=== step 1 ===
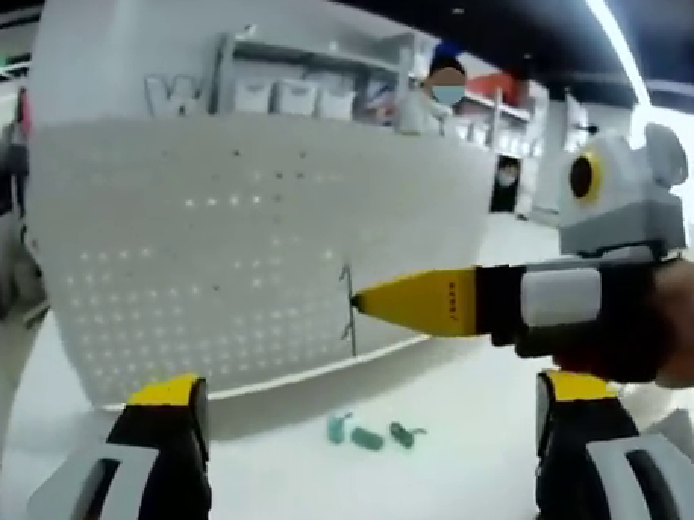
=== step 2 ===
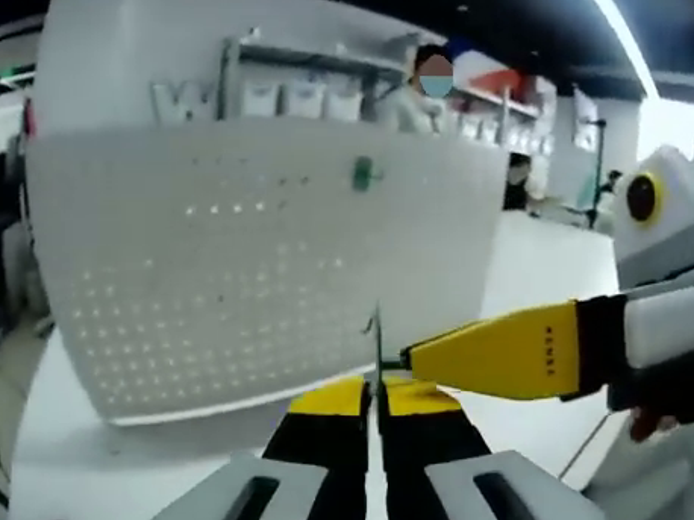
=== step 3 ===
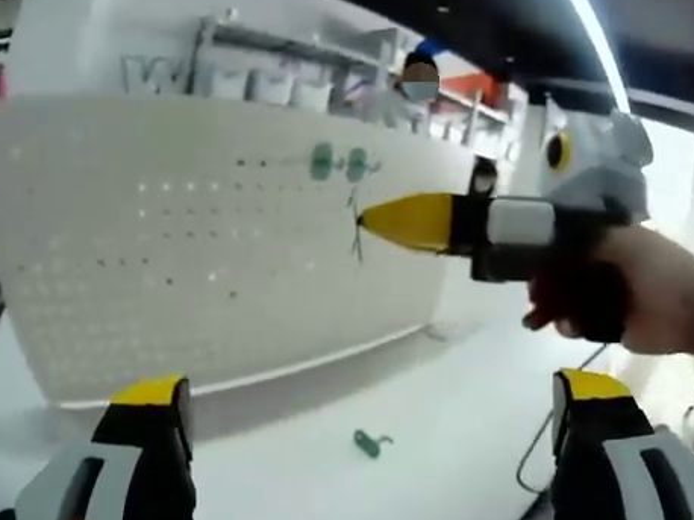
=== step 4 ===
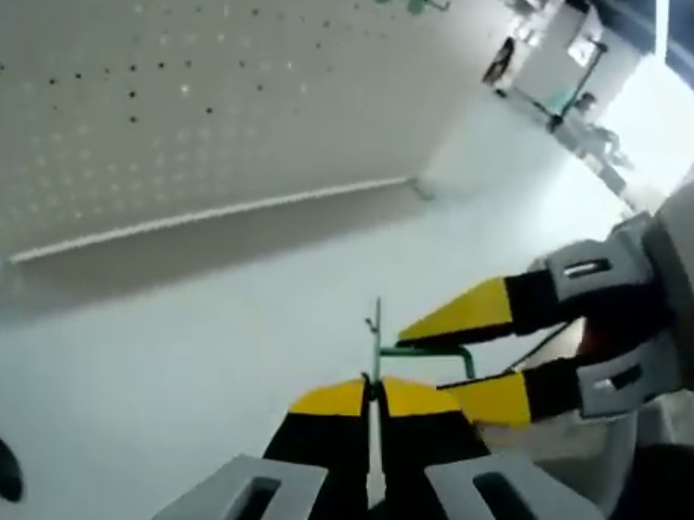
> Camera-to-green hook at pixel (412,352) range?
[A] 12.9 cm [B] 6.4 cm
A
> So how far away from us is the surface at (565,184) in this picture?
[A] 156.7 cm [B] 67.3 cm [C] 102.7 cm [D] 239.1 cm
C
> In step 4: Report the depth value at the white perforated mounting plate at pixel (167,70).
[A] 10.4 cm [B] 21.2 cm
B
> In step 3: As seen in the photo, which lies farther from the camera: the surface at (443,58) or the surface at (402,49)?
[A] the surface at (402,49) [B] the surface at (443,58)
B
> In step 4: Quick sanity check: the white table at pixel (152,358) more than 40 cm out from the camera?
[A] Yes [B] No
B
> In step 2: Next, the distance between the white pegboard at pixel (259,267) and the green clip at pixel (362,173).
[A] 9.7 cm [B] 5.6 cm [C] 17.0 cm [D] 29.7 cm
C
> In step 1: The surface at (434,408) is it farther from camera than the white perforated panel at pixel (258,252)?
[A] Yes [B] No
A
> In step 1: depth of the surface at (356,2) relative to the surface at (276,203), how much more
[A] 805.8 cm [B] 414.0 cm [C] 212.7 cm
C
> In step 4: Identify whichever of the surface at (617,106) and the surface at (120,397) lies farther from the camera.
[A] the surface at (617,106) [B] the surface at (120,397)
A
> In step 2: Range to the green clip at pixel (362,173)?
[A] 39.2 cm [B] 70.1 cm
A
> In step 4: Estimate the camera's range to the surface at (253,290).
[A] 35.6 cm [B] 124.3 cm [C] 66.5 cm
A
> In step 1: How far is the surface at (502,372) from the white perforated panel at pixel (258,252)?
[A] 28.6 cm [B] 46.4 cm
B
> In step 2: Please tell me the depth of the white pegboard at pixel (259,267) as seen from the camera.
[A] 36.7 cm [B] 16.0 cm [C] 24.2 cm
A
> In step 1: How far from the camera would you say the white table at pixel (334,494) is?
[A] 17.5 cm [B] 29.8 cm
B
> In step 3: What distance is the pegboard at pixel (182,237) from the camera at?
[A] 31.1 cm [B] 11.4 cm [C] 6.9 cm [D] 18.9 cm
A
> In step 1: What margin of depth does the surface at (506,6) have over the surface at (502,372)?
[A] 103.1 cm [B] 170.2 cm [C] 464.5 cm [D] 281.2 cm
B
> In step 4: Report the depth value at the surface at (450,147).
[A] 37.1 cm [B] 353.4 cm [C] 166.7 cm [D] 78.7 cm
D
